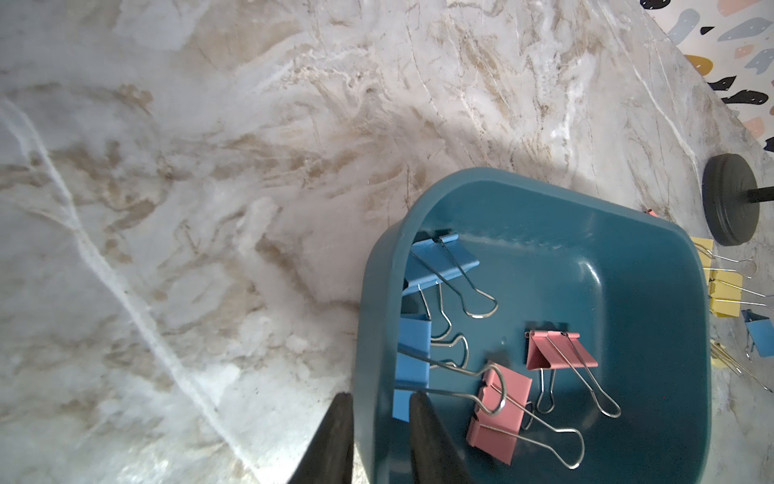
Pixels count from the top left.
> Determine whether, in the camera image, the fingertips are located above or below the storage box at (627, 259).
below
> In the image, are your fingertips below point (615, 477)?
no
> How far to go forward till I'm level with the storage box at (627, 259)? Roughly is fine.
11 cm
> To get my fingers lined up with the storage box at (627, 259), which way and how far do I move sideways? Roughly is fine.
18 cm right
